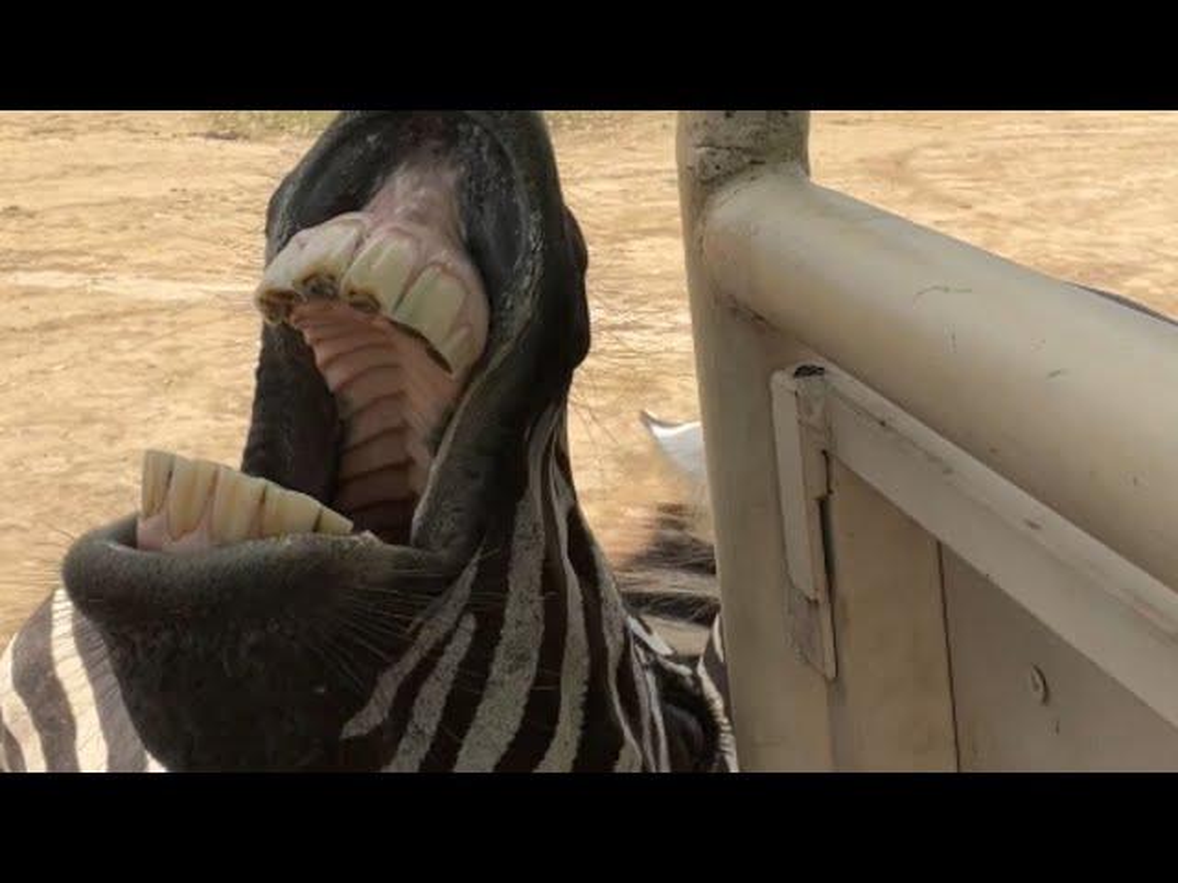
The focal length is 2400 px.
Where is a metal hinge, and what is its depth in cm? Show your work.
Location: (805, 508)
Opposite edges: (797, 368), (827, 677)
Span in the image = √((827 - 797)² + (677 - 368)²) = 310 px
True span ≈ 12.0 cm
Distance from the camera = focal length · true span / span in the image = 2400 · 12.0 / 310 = 92.9 cm
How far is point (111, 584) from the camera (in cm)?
80.6
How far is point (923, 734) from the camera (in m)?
0.94
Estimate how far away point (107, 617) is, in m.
0.81
